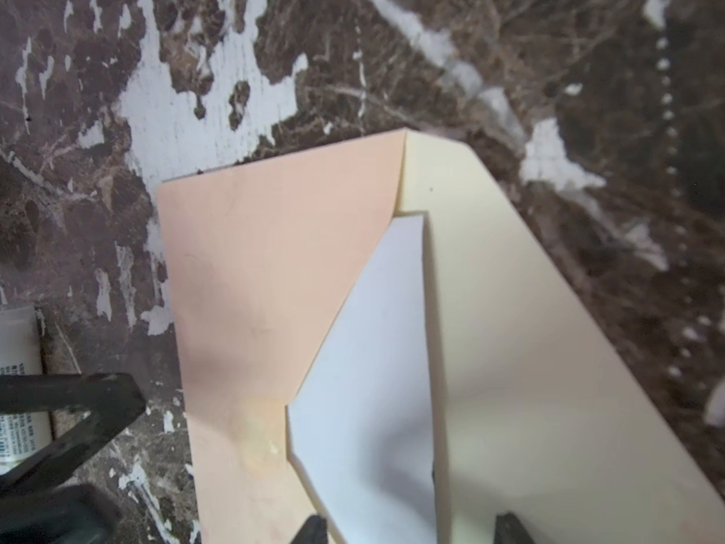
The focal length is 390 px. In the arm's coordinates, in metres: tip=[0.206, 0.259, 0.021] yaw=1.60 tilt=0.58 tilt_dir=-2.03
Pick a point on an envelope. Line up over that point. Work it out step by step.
Envelope: at (266, 271)
Going straight down, the gripper lands at: (425, 477)
Gap right in the image ≈ -0.060 m
Gap up in the image ≈ 0.046 m
Image right, in the arm's axes = (cos(yaw), sin(yaw)) = (cos(1.60), sin(1.60)) = (-0.029, 1.000)
Image up, in the arm's axes = (-sin(yaw), cos(yaw)) = (-1.000, -0.029)
Move = gap right · image right + gap up · image up = -0.060 · (-0.029, 1.000) + 0.046 · (-1.000, -0.029) = (-0.044, -0.061) m
Target = tip + move = (0.206, 0.259) + (-0.044, -0.061) = (0.162, 0.198) m
Distance to move = √((-0.044)² + (-0.061)²) = 0.075 m
Lined up to begin with (within 0.02 m)? 0.075 ≥ 0.02, so no
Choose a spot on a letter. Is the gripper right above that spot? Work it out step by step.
Letter: at (368, 385)
Going straight down, the gripper lands at: (425, 477)
Gap right in the image ≈ -0.018 m
Gap up in the image ≈ 0.020 m
Image right, in the arm's axes = (cos(yaw), sin(yaw)) = (cos(1.60), sin(1.60)) = (-0.029, 1.000)
Image up, in the arm's axes = (-sin(yaw), cos(yaw)) = (-1.000, -0.029)
Move = gap right · image right + gap up · image up = -0.018 · (-0.029, 1.000) + 0.020 · (-1.000, -0.029) = (-0.019, -0.019) m
Target = tip + move = (0.206, 0.259) + (-0.019, -0.019) = (0.187, 0.240) m
Distance to move = √((-0.019)² + (-0.019)²) = 0.027 m
Lined up (within 0.02 m)? 0.027 ≥ 0.02, so no
